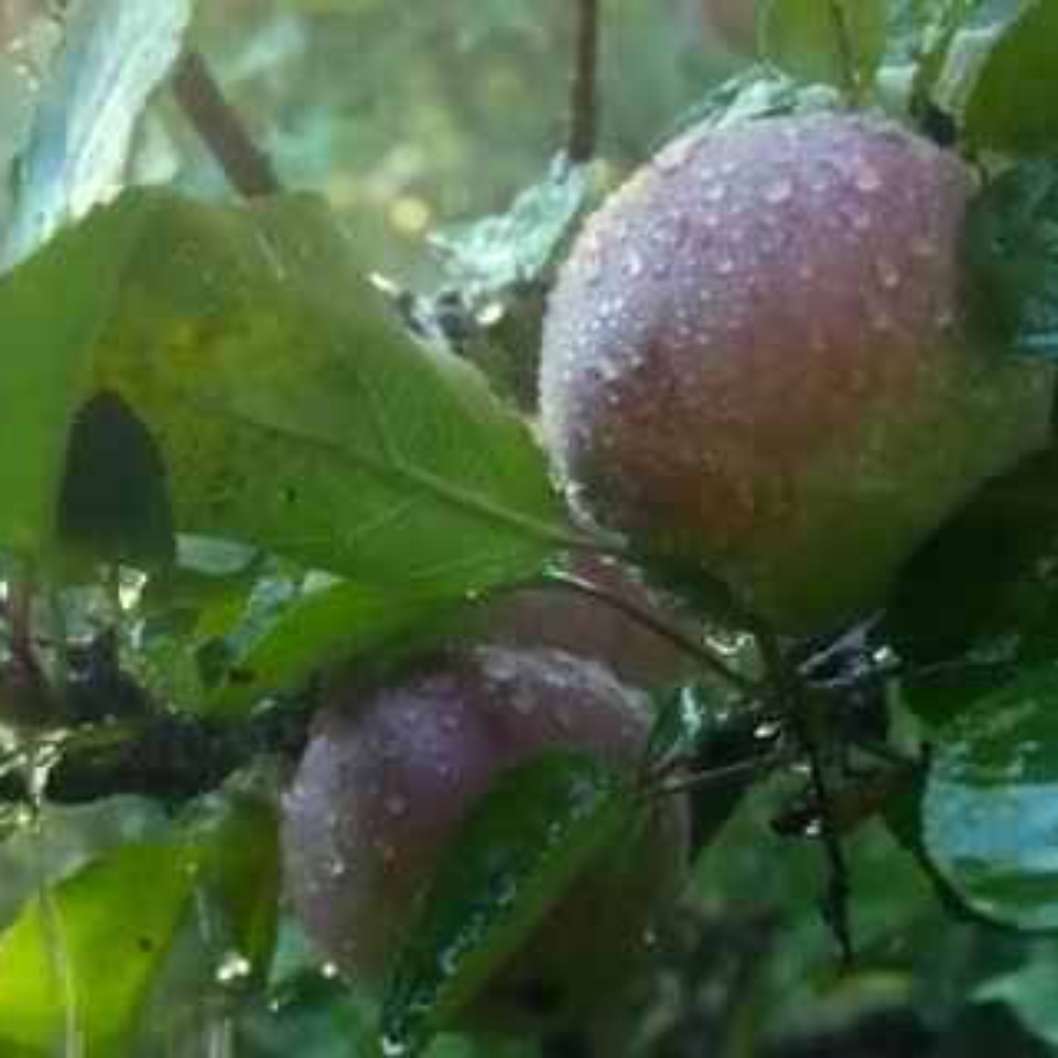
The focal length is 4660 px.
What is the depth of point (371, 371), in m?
0.610
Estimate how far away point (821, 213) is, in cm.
60.9
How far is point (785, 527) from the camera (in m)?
0.612
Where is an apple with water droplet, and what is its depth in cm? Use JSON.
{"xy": [778, 365], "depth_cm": 60.3}
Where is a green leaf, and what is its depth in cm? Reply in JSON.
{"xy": [233, 401], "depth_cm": 60.5}
